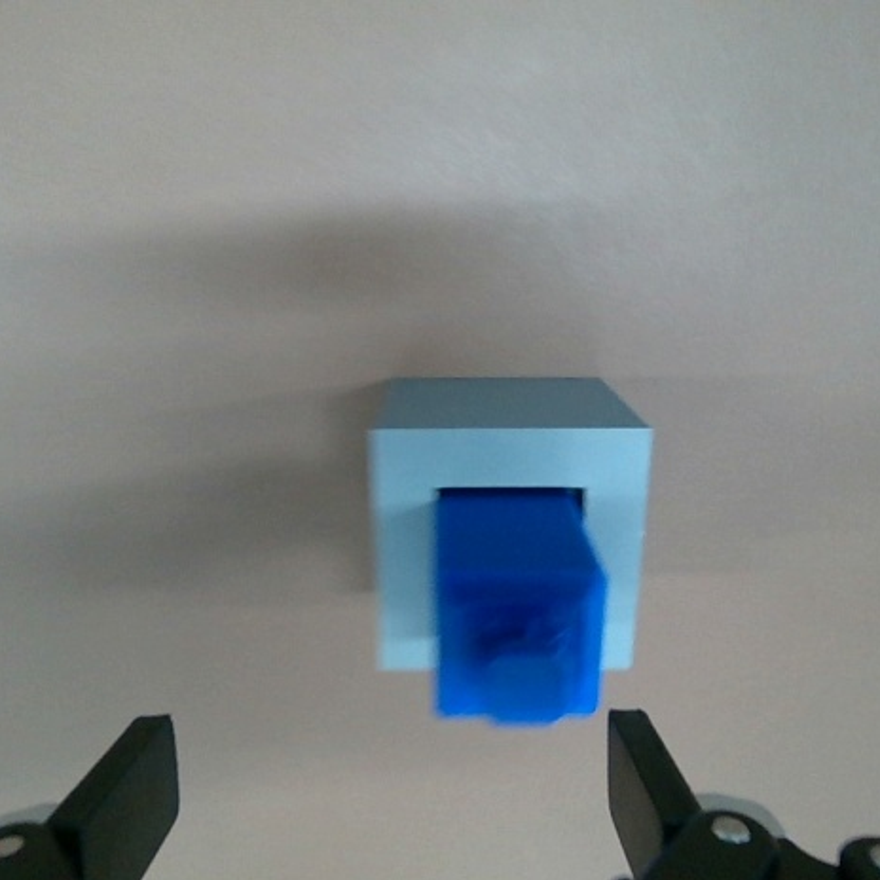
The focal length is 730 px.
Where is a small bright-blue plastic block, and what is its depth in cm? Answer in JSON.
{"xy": [518, 569], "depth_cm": 19.7}
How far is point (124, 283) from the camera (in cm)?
30.3
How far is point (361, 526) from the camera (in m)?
0.34
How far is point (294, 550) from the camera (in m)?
0.34
